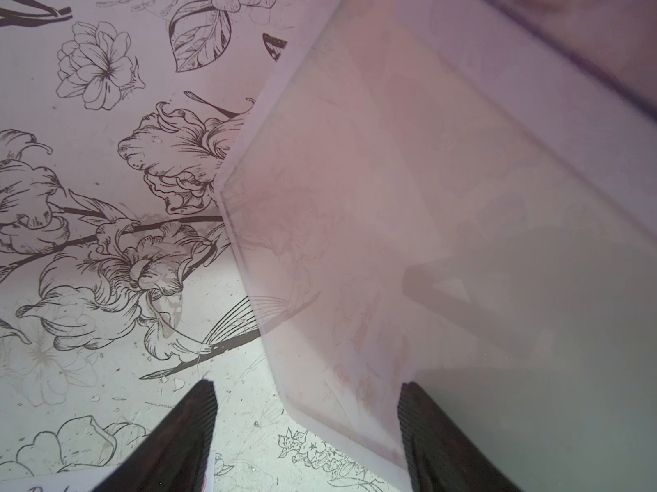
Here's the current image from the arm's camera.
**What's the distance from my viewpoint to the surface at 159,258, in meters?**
0.186 m

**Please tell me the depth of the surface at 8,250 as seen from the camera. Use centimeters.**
15.8 cm

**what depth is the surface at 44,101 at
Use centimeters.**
17.4 cm

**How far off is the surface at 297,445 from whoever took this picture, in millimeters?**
202 mm

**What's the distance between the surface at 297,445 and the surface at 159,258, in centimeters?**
16.0 cm

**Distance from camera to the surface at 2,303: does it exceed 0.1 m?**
Yes

